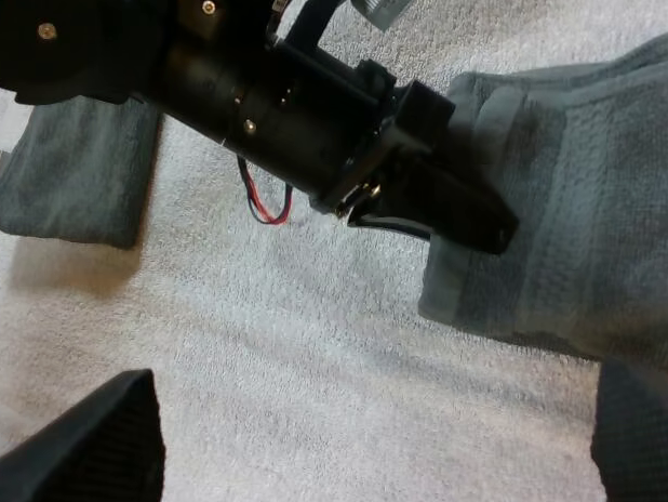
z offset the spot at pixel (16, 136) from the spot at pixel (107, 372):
14.3 cm
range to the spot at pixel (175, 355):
45.9 cm
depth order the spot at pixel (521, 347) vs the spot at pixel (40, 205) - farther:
the spot at pixel (40, 205)
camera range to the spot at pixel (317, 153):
27.0 cm
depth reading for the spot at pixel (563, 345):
32.4 cm
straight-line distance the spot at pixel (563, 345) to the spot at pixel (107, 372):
32.8 cm
